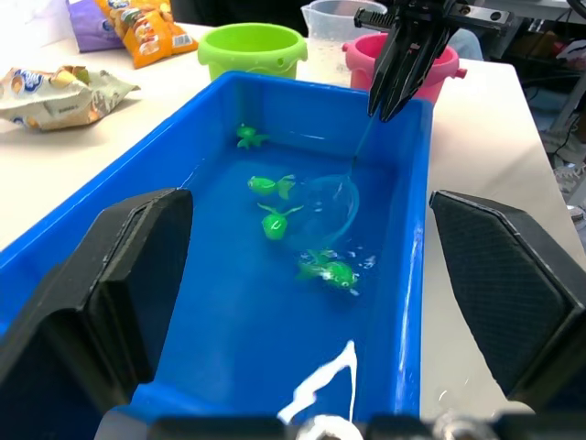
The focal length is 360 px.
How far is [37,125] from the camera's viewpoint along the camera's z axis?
0.378m

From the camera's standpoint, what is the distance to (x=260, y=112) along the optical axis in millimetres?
345

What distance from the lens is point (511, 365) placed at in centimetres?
6.6

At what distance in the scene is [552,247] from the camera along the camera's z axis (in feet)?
0.209

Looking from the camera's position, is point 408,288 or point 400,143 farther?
point 400,143

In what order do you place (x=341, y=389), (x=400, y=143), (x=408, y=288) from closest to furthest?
(x=408, y=288), (x=341, y=389), (x=400, y=143)

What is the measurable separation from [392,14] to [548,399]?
0.245 metres

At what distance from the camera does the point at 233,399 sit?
0.572ft

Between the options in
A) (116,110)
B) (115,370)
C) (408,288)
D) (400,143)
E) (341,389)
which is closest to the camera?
(115,370)

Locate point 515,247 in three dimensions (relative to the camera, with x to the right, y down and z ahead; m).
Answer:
(0.041, 0.005, 0.065)

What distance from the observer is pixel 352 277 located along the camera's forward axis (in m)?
0.228

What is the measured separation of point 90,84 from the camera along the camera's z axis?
0.402m

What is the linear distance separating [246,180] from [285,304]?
133 mm

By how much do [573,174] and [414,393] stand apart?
153.5 cm

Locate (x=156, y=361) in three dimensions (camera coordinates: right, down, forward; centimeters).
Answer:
(-2.7, 2.8, 7.1)

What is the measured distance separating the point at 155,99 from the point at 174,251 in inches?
17.62

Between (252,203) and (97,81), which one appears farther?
(97,81)

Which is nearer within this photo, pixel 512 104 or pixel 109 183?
pixel 109 183

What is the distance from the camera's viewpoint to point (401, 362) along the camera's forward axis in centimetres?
11.5

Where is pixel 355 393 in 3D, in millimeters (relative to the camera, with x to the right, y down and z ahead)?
(32, 85, 175)

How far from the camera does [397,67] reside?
240 mm

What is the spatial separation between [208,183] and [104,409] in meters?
0.258

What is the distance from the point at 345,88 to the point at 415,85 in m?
0.061
